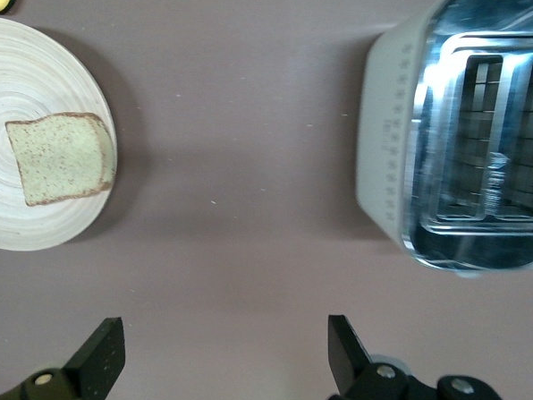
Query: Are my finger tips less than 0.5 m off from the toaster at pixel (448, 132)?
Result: yes
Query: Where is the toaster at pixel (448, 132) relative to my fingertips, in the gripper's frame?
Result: right: 0.182 m, up: 0.098 m, forward: 0.139 m
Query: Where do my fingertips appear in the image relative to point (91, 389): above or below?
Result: above
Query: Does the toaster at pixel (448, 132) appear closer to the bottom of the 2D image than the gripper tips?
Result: no
